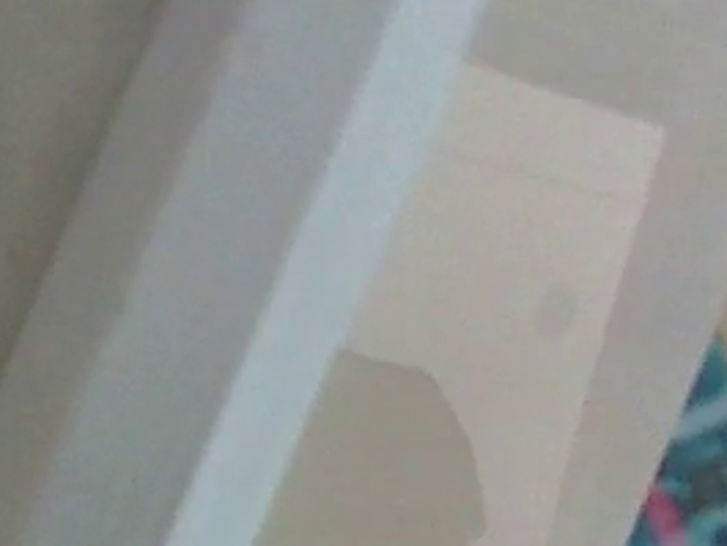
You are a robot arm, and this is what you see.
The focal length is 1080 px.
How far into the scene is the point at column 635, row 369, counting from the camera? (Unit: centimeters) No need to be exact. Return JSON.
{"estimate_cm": 13}
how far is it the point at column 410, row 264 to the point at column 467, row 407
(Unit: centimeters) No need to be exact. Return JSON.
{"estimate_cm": 2}
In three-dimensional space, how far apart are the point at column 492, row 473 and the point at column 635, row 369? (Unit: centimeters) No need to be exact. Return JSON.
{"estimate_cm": 2}
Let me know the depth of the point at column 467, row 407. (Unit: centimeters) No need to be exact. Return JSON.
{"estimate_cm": 12}
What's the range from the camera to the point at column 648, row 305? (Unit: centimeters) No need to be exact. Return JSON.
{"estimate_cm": 13}
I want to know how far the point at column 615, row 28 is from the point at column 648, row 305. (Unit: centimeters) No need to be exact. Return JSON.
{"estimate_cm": 3}
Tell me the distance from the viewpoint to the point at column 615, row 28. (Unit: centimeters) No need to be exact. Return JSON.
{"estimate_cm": 12}
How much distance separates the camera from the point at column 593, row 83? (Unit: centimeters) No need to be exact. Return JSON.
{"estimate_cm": 12}
